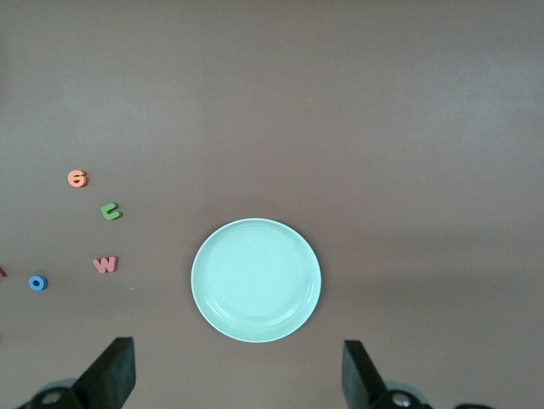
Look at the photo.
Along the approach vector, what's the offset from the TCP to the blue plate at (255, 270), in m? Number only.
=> 0.387
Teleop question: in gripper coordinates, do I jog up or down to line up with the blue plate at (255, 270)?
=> down
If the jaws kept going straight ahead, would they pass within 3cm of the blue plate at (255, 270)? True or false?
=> False
